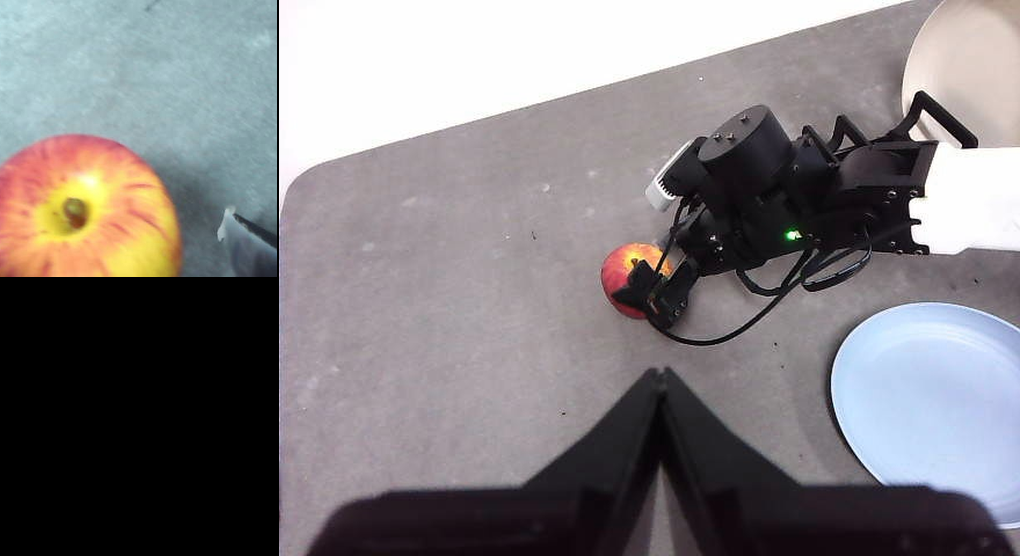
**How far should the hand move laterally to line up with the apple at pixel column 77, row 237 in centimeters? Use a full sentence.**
The lateral move that lines the hand up with the apple at pixel column 77, row 237 is 0.6 centimeters left.

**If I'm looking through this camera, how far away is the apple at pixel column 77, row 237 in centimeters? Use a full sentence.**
As far as I can tell, the apple at pixel column 77, row 237 is 10.2 centimeters from the camera.

